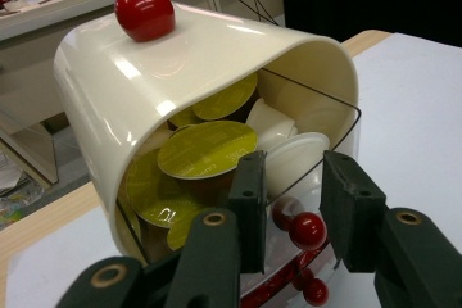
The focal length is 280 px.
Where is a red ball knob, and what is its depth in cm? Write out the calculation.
Location: (144, 16)
Edges: (118, 21), (173, 21)
Size in the image = 173 - 118 = 55 px
Real size ≈ 2.4 cm
Depth = focal length · real size / size in the image = 280 · 2.4 / 55 = 12.2 cm
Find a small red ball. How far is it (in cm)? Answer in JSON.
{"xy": [307, 230], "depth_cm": 10.3}
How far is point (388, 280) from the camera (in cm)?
7.1
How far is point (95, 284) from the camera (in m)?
0.05
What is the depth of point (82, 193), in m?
0.40
